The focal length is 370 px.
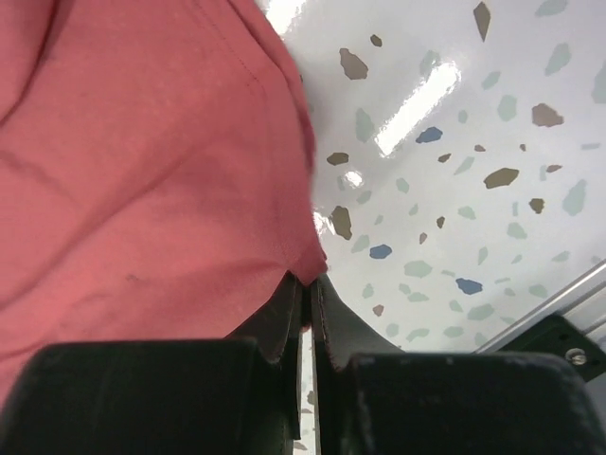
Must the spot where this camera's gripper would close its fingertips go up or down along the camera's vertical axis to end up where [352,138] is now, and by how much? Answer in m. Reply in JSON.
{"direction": "up", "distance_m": 0.077}

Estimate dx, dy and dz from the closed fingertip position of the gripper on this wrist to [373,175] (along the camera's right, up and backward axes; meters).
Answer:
(0.042, 0.055, -0.094)

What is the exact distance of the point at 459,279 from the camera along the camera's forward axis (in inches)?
10.85

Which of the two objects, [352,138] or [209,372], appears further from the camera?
[352,138]

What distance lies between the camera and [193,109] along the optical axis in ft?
0.733

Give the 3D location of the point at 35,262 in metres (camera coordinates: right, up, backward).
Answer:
(-0.214, -0.022, -0.286)

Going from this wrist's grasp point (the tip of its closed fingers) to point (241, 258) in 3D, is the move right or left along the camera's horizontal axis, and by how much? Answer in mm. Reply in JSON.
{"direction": "left", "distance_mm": 46}

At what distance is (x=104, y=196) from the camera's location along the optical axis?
0.255 meters

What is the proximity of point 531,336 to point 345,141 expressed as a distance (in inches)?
8.23

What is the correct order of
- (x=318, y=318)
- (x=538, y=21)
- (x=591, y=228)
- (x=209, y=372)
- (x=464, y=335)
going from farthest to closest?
(x=464, y=335) → (x=591, y=228) → (x=538, y=21) → (x=318, y=318) → (x=209, y=372)

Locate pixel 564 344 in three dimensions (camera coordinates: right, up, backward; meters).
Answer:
(0.198, -0.086, -0.286)

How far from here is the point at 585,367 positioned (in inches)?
11.57

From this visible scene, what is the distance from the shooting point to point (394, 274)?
0.910 ft

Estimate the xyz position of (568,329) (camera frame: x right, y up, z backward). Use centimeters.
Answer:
(19.6, -7.3, -27.9)

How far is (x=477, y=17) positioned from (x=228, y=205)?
18.0 cm

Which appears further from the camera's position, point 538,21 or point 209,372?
point 538,21

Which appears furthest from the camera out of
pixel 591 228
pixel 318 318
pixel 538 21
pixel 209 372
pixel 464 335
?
pixel 464 335

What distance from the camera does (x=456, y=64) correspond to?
0.210 m

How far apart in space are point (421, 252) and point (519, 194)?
0.242 feet

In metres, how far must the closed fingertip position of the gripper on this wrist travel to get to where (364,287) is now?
0.144

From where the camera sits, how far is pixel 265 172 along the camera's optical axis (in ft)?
0.764

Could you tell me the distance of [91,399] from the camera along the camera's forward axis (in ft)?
0.101

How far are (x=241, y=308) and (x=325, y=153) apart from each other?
0.409 ft

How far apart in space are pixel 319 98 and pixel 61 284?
245 millimetres

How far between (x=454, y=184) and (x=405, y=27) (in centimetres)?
10.0

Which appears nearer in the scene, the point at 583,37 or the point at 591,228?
the point at 583,37

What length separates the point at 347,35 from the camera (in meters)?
0.207
